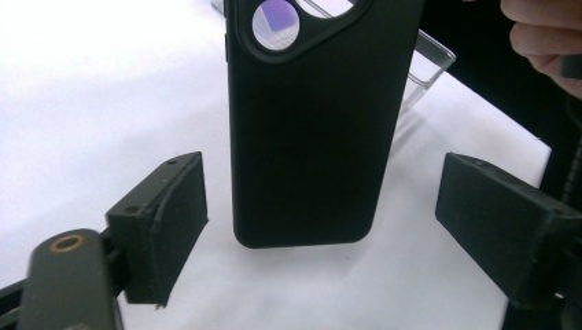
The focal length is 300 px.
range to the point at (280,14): 34.4cm
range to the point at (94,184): 18.4cm
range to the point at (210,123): 24.3cm
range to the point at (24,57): 22.3cm
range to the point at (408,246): 23.3cm
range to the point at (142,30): 28.2cm
